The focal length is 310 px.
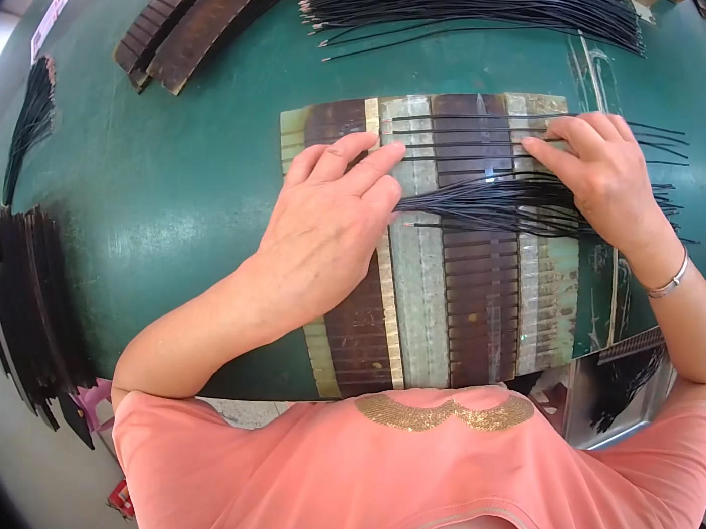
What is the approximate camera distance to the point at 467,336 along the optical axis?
0.261m

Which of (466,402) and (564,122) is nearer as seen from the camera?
(564,122)

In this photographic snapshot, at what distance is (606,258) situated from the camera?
0.232m

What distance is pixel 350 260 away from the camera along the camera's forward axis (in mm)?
190

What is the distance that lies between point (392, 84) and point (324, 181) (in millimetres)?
119

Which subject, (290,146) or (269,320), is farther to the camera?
(290,146)

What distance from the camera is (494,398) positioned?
9.24 inches

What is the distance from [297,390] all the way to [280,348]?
49 mm

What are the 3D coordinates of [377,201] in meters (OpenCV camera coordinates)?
(0.015, -0.040, 0.193)

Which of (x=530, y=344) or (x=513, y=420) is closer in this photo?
(x=513, y=420)

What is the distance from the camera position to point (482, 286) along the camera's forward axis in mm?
251

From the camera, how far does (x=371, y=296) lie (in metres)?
0.262

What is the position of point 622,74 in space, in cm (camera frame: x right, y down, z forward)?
(27.8, -20.5, 18.7)

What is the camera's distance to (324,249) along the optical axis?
18.7 centimetres

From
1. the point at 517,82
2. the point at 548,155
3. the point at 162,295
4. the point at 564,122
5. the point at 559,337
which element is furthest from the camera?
the point at 162,295

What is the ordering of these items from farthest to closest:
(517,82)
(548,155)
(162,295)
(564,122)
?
1. (162,295)
2. (517,82)
3. (548,155)
4. (564,122)

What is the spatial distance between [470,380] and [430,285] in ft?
0.346

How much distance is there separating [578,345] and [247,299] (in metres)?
0.312

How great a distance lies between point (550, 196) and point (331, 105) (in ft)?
0.674

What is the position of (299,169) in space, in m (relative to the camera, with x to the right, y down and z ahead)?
(-0.038, -0.064, 0.205)

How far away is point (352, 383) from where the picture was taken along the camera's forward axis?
0.283 meters

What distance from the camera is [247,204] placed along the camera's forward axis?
271 mm

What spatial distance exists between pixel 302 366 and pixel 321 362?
22 mm
